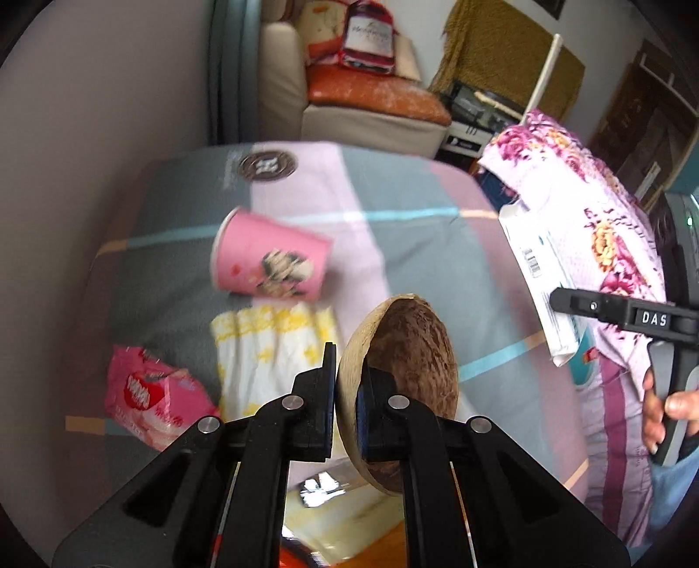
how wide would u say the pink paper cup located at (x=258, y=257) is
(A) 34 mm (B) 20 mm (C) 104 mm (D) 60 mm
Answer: D
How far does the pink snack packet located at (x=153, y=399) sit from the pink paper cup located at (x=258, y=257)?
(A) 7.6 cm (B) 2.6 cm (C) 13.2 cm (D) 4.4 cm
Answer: C
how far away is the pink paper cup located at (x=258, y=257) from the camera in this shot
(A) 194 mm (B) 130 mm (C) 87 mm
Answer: A
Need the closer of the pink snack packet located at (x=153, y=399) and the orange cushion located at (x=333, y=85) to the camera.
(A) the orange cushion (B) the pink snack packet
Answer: B
